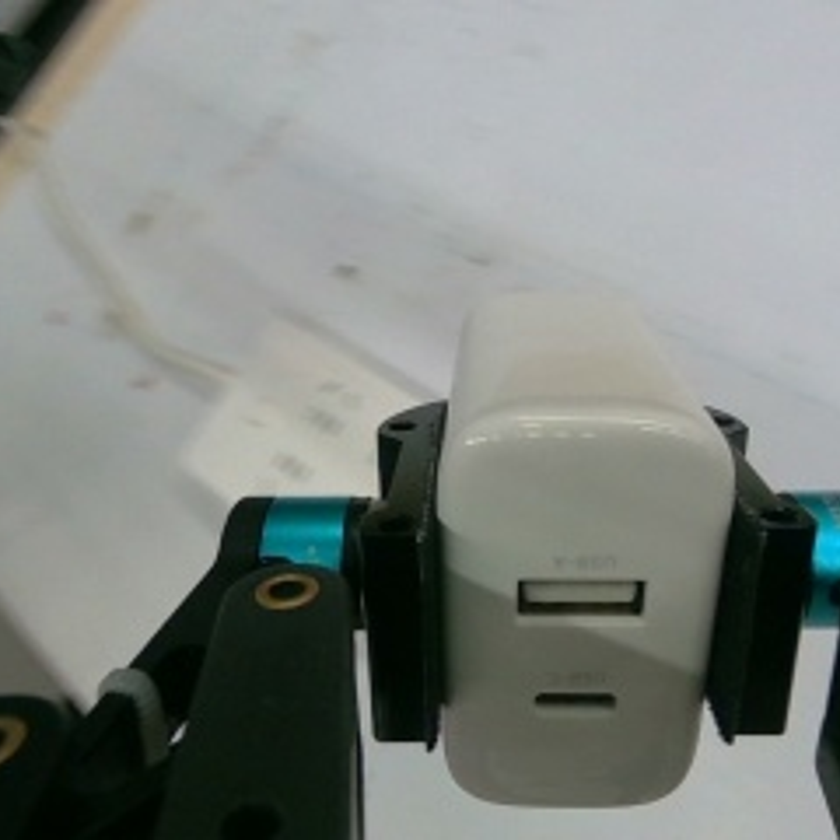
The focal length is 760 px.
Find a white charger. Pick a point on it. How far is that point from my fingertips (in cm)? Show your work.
Where the fingertips would meet: at (535, 463), depth ≈ 11.2 cm
White charger: at (586, 460), depth ≈ 7.6 cm
Forward = object depth − fingertip depth = 7.6 − 11.2 = -3.6 cm
Right of the fingertips ≈ 0.2 cm
Down from the fingertips ≈ -0.2 cm
Distance = √(forward² + right² + down²) = √((-3.6)² + 0.2² + (-0.2)²) = 3.6 cm
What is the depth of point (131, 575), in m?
0.391
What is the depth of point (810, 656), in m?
0.271
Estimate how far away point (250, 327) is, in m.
0.414
